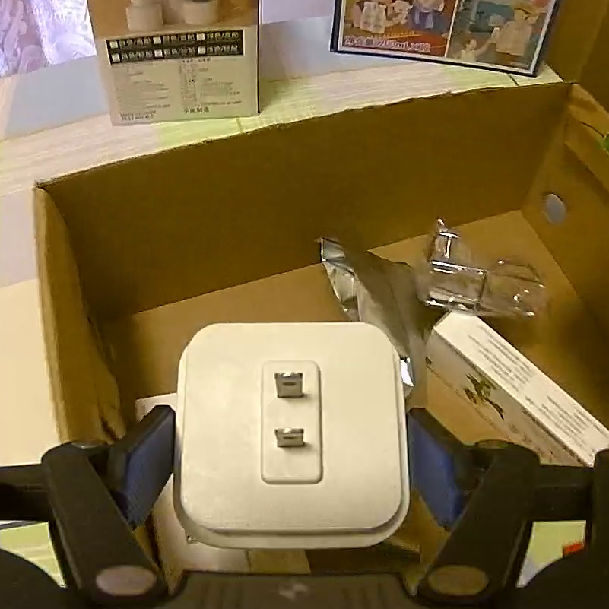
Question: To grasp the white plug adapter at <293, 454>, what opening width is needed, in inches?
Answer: 2.2 in

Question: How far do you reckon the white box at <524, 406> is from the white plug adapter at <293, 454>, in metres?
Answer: 0.208 m

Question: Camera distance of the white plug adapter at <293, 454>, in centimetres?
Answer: 13.0 cm

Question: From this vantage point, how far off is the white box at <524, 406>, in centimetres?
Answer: 29.2 cm

